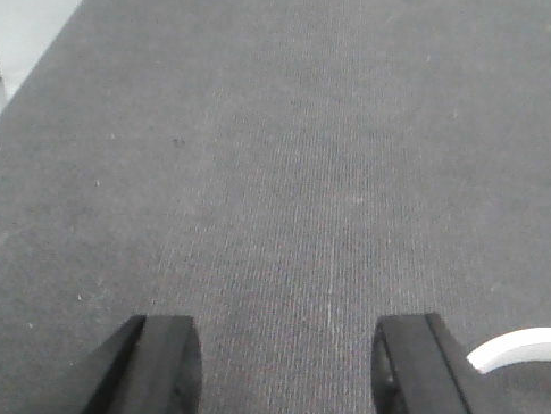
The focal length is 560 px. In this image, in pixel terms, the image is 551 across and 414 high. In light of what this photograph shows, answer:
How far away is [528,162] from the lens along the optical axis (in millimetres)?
396

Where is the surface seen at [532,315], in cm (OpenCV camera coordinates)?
(13.9, 5.9, 31.3)

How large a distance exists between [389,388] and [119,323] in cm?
22.3

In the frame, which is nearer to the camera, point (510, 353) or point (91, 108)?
point (510, 353)

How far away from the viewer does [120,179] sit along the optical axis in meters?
0.355

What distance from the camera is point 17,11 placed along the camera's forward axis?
195.8cm

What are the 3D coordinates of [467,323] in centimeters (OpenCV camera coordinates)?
(10.1, 6.2, 30.5)

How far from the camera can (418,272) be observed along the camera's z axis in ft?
1.064

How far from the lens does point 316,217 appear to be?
0.345 m

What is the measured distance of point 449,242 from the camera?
34.1 centimetres

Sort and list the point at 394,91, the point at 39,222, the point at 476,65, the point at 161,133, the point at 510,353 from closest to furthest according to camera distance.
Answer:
the point at 510,353
the point at 39,222
the point at 161,133
the point at 394,91
the point at 476,65

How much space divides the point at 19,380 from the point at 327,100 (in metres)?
0.271

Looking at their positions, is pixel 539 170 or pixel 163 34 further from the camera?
pixel 163 34

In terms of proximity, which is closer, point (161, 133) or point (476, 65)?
point (161, 133)

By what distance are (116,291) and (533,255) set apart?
0.240 m

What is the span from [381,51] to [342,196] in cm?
17.4

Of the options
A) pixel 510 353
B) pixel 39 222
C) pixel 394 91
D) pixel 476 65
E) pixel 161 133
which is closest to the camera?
pixel 510 353

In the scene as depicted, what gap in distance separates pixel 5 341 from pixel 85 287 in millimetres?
44

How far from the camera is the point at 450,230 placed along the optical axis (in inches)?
13.68

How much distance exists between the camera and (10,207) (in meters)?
0.336

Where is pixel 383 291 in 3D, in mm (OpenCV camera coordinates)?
(59, 46, 314)

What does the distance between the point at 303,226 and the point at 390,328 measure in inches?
9.42

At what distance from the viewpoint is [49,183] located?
0.349m
